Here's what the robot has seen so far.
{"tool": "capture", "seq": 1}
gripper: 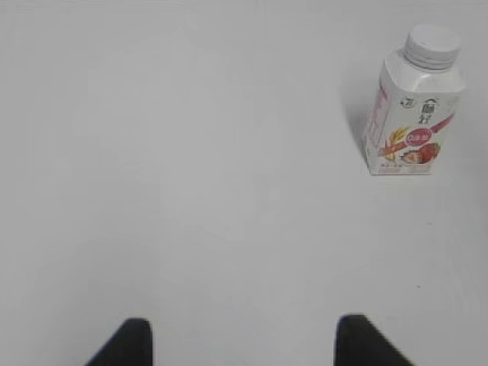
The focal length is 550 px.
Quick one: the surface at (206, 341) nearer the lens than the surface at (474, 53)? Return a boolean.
true
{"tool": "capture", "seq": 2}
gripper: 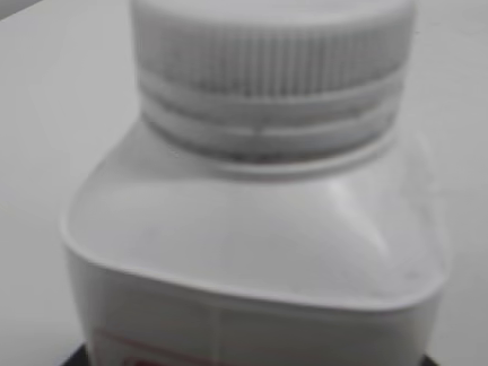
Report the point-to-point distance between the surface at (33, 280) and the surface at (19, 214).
3.9 centimetres
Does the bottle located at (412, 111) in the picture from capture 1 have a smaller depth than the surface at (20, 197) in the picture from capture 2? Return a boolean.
false
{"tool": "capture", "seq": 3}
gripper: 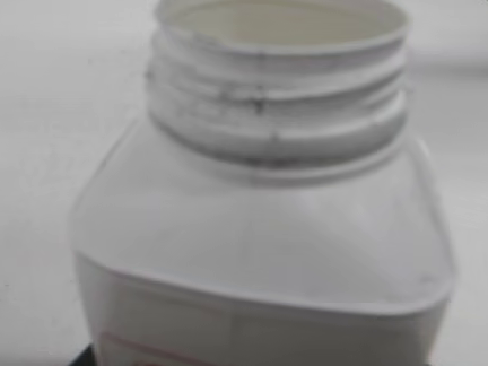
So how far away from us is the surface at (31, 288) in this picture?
17.6 centimetres
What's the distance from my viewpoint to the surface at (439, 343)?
16.9 centimetres
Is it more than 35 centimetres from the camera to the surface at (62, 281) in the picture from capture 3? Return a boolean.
false
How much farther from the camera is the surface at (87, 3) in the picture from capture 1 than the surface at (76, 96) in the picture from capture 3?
41.8 centimetres
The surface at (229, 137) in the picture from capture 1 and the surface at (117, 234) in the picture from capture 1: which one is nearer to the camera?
the surface at (117, 234) in the picture from capture 1
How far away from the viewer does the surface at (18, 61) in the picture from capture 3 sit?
31.4 centimetres
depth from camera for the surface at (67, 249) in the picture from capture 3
19.3 centimetres
